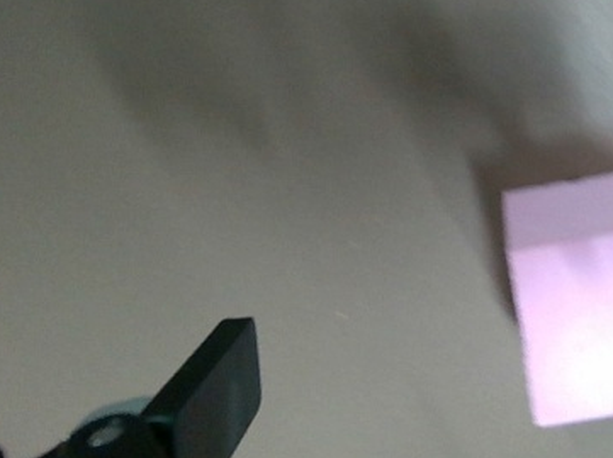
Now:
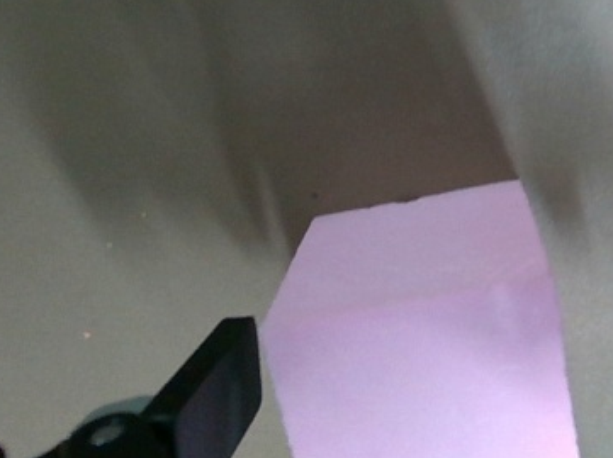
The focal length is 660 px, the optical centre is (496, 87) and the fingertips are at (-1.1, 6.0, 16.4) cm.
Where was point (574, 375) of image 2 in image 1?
out of view
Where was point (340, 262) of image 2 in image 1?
[543, 215]
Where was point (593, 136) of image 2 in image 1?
out of view
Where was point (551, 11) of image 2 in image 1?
out of view
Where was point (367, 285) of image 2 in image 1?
[573, 229]
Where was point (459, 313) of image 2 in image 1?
out of view
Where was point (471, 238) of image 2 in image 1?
out of view
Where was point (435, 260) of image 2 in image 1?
out of view
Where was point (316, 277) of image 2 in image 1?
[529, 224]
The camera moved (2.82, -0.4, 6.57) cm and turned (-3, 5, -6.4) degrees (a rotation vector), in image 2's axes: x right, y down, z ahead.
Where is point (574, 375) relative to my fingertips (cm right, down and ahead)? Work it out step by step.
Match in image 1: out of view, so can't triangulate
Depth by eye ≈ 20.7 cm
Right of the camera = (x - centre x) · depth / focal length = (574 - 496) · 20.7 / 660 = 2.4 cm
Down from the camera = (y - centre y) · depth / focal length = (375 - 87) · 20.7 / 660 = 9.0 cm
From the fingertips = (right, down, depth) - fingertips = (2.4, 9.0, 20.7) - (-1.1, 6.0, 16.4) = (3.5, 3.0, 4.3) cm
Between the fingers? no
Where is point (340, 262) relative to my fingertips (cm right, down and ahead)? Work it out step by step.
Match in image 1: (543, 215)
Lens distortion: small
With the camera's turn undone = (543, 215) rotated by (3, -5, 6.4) degrees = (473, 181)
Shift in x = 473 - 340 = 133 px
Pixels from centre = 473 - 496 = -23 px
Depth = (focal length · move right - pixels from centre · move ahead) / shift = (660 · 2.82 - (-23) · 6.57) / 133 = (1861.2 - (-151.11)) / 133 = 2012.31 / 133 = 15.1 cm
Right of the camera = (x - centre x) · depth / focal length = (340 - 496) · 15.1 / 660 = -3.6 cm
Down from the camera = (y - centre y) · depth / focal length = (262 - 87) · 15.1 / 660 = 4.0 cm
From the fingertips = (right, down, depth) - fingertips = (-3.6, 4.0, 15.1) - (-1.1, 6.0, 16.4) = (-2.5, -2.0, -1.3) cm
Between the fingers? no
